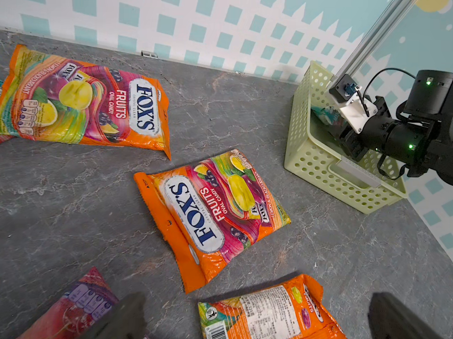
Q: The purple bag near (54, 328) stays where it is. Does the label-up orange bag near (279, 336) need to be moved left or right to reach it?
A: left
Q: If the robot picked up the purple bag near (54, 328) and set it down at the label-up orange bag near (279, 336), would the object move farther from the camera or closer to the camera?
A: farther
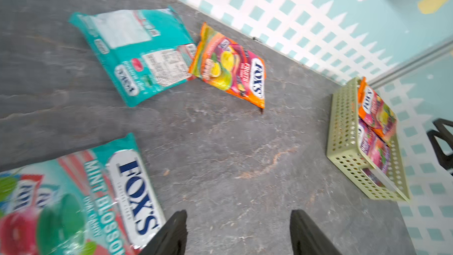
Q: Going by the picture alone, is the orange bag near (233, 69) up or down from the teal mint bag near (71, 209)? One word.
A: up
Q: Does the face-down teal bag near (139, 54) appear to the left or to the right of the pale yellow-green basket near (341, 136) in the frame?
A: left
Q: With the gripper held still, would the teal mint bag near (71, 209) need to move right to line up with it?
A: yes
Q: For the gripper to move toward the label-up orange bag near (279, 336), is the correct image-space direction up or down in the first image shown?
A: down
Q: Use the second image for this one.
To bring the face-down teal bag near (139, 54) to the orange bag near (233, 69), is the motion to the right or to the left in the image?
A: right
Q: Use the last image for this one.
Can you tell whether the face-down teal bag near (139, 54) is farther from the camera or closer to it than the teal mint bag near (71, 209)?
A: farther
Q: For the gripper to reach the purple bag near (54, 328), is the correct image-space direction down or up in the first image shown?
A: down
